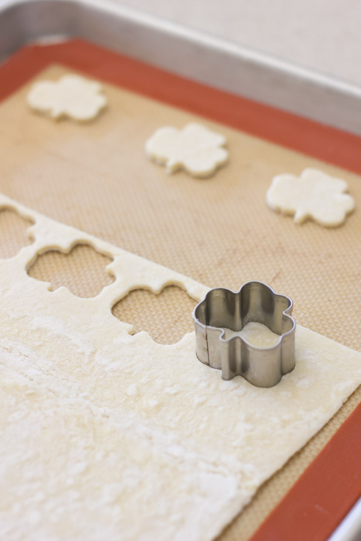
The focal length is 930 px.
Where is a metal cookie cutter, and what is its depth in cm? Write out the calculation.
Position in the image: (235, 345)
Edge pixels: (203, 300), (292, 369)
Size in pixels = sqrt((292 - 203)^2 + (369 - 300)^2) = 113 px
Actual size ≈ 4.1 cm
Distance = focal length * actual size / size in pixels = 930 * 4.1 / 113 = 33.7 cm
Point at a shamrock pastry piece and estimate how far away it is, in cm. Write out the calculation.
Position in the image: (311, 197)
Edge pixels: (268, 190), (354, 205)
Size in pixels = sqrt((354 - 268)^2 + (205 - 190)^2) = 87 px
Actual size ≈ 3.8 cm
Distance = focal length * actual size / size in pixels = 930 * 3.8 / 87 = 40.6 cm
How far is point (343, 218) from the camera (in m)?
0.39
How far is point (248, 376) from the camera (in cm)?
33.6
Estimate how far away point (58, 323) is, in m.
0.36
